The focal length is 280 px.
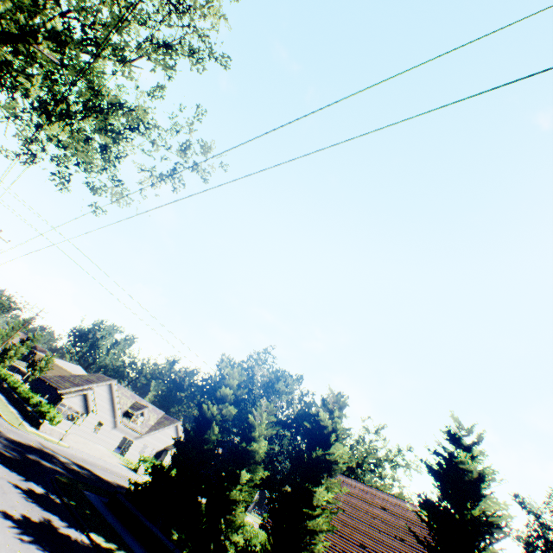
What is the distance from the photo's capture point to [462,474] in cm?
1130

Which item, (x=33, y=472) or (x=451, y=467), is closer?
(x=451, y=467)

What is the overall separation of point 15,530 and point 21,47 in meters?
21.6

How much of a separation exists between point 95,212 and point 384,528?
2462cm

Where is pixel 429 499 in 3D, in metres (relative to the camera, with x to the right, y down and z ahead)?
(6.29, 9.21, 11.40)

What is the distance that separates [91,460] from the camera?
27203 millimetres

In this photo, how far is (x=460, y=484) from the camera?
11680mm

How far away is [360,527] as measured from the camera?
15602 mm

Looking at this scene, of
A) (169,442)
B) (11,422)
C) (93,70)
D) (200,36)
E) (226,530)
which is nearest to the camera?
(93,70)

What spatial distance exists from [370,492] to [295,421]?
672 centimetres

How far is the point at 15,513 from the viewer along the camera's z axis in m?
11.0

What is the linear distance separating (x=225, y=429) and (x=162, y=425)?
3510 cm

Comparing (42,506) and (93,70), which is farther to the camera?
(42,506)

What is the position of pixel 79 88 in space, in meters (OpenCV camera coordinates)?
(-8.40, -8.03, 11.81)

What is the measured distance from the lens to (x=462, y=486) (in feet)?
36.3

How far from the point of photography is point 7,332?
73.9m

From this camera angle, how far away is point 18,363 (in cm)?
6391

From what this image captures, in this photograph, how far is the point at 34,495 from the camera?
13.4 metres

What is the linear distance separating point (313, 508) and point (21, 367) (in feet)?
259

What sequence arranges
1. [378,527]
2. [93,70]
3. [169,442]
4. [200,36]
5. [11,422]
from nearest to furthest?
[93,70] < [200,36] < [378,527] < [11,422] < [169,442]

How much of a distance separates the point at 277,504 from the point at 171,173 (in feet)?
65.0

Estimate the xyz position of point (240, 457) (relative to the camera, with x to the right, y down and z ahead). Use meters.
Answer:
(-2.11, 10.64, 16.25)

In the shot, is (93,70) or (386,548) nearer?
(93,70)
